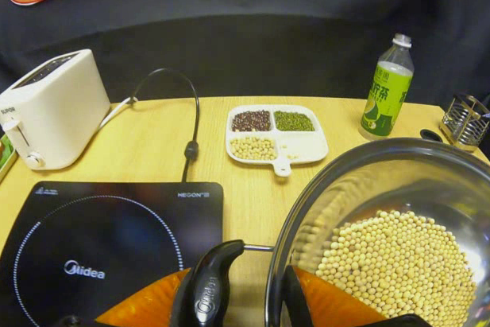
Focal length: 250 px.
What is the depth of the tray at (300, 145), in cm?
37.9
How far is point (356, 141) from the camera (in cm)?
38.5
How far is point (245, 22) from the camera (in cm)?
44.6
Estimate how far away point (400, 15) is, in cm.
42.5
